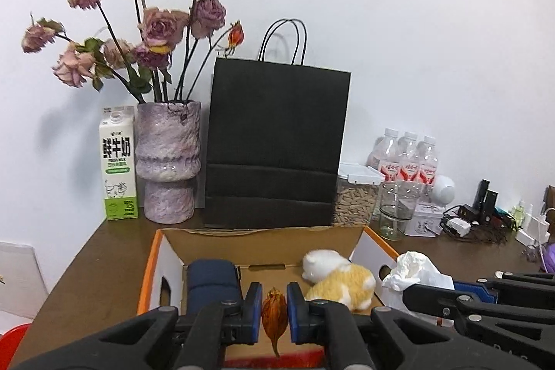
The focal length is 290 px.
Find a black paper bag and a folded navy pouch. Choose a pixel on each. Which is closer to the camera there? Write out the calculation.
Black paper bag: pixel (278, 146), depth: about 52.5 cm
Folded navy pouch: pixel (212, 280), depth: about 35.9 cm
Comparison: 35.9 < 52.5
Closer: folded navy pouch
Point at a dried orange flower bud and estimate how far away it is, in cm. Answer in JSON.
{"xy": [274, 313], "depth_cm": 12.3}
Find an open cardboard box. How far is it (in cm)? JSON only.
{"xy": [150, 269], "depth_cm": 30.1}
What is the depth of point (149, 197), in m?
0.543
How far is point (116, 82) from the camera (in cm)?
52.4
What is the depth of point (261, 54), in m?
0.521
